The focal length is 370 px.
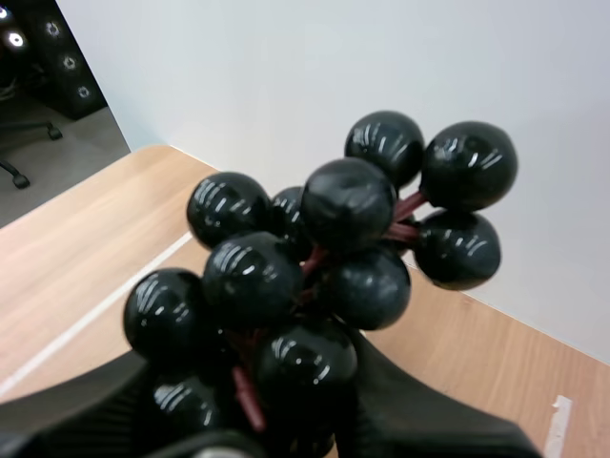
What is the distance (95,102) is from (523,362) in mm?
2023

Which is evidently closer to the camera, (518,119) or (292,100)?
(518,119)

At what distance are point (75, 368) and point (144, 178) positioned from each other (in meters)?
0.301

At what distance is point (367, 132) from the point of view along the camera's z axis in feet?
0.351

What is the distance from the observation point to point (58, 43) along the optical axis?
154.8 centimetres

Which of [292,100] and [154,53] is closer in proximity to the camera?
[292,100]

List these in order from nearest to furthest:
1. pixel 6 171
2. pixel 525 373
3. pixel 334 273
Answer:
pixel 334 273
pixel 525 373
pixel 6 171

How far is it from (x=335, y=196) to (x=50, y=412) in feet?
0.241

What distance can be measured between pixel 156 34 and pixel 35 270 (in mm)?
331

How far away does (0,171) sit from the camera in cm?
143.9

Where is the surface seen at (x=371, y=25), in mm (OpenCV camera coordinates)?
(49, -165, 292)

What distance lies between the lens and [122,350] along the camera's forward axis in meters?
0.382

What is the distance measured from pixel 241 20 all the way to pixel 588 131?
0.316 metres

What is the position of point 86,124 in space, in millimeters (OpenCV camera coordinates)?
(-1020, -492, 1673)

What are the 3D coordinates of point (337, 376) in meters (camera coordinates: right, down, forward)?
(0.007, 0.034, 0.087)

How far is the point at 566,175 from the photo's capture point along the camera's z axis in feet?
0.907

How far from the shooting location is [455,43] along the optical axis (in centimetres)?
26.4

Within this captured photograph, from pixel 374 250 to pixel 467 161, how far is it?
0.034 m

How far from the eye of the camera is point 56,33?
153.0 cm

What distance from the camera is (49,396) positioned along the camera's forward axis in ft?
0.244

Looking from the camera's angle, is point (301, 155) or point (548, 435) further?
point (301, 155)

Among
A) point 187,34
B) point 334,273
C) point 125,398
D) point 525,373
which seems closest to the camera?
point 125,398

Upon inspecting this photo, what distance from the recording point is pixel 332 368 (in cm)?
8.7
